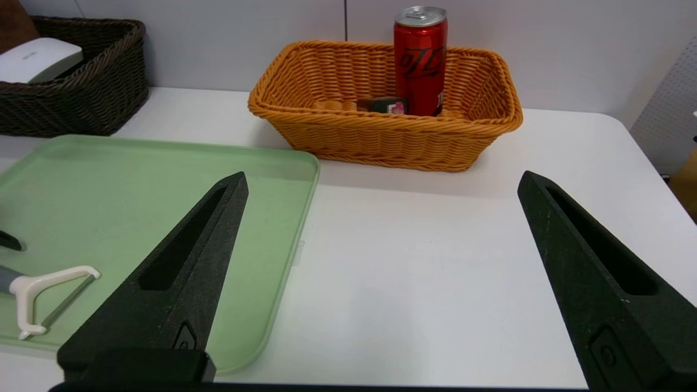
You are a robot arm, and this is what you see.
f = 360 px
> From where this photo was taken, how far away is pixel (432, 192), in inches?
16.0 in
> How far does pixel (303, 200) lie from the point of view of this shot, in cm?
39.5 cm
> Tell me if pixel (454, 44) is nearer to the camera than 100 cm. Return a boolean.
True
